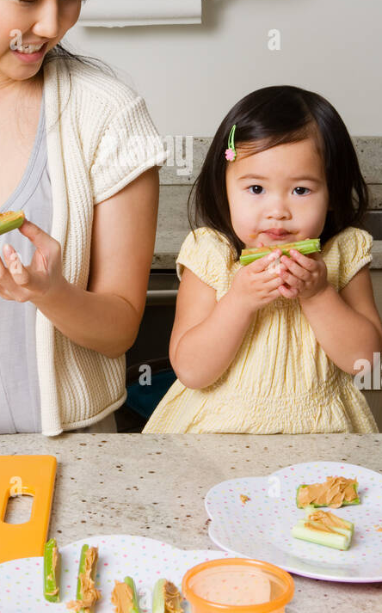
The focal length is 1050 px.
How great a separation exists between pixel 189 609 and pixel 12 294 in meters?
0.40

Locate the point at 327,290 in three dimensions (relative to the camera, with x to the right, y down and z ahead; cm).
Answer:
(18, -2, 141)

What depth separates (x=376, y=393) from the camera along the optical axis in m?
2.25

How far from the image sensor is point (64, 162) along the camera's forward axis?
1.30 metres

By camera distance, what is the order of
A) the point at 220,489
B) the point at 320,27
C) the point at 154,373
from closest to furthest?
the point at 220,489 → the point at 154,373 → the point at 320,27

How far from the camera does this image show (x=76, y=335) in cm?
127

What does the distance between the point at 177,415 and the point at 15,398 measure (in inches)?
9.9

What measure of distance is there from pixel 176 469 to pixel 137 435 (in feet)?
0.35

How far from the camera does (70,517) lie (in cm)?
102

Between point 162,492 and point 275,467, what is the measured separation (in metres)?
0.14

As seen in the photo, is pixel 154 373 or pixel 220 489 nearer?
pixel 220 489

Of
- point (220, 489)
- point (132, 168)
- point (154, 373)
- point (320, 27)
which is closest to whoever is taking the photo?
point (220, 489)

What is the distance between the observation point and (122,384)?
1441 millimetres

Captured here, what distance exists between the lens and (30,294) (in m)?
1.11

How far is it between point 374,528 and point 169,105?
190cm

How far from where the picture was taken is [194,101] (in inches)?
108

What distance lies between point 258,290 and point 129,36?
1533 mm

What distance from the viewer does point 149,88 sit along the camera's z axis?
8.93 feet

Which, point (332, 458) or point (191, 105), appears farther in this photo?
point (191, 105)

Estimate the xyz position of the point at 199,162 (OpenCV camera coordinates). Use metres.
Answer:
(0.02, -0.38, 2.77)

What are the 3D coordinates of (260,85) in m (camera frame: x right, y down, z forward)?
(0.18, -0.58, 2.71)

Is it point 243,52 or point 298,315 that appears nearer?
point 298,315

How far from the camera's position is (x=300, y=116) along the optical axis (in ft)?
4.55
